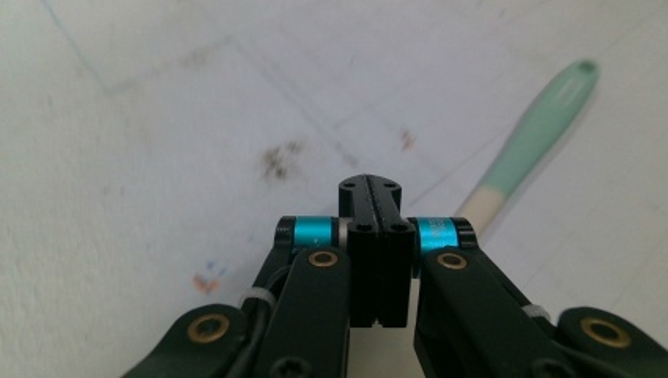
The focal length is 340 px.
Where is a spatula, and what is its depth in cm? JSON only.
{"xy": [538, 129], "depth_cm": 15.8}
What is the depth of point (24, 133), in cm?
13.7
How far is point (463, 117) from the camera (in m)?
0.159
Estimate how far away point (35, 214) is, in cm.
12.0
